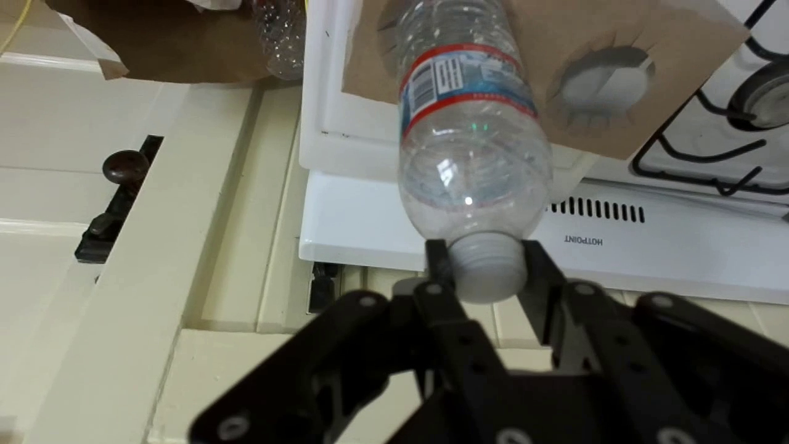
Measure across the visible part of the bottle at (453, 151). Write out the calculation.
Real size ≈ 5.9 cm
Opposite edges: (399, 152), (550, 150)
Apparent size = sqrt((550 - 399)^2 + (152 - 150)^2) = 151 px
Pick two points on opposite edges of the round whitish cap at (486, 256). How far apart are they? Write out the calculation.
Real size ≈ 2.5 cm
Opposite edges: (482, 232), (495, 301)
Apparent size = sqrt((495 - 482)^2 + (301 - 232)^2) = 70 px
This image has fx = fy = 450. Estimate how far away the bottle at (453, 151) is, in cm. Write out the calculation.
Distance from the camera = focal length * real size / apparent size = 450 * 5.9 / 151 = 17.6 cm
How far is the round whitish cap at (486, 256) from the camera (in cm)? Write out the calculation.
Distance from the camera = focal length * real size / apparent size = 450 * 2.5 / 70 = 16.1 cm
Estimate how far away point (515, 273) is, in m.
0.155
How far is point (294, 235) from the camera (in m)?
0.525
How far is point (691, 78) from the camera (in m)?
0.280
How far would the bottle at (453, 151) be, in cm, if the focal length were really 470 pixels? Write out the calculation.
Distance from the camera = focal length * real size / apparent size = 470 * 5.9 / 151 = 18.4 cm
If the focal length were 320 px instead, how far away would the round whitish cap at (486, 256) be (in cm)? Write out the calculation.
Distance from the camera = focal length * real size / apparent size = 320 * 2.5 / 70 = 11.4 cm
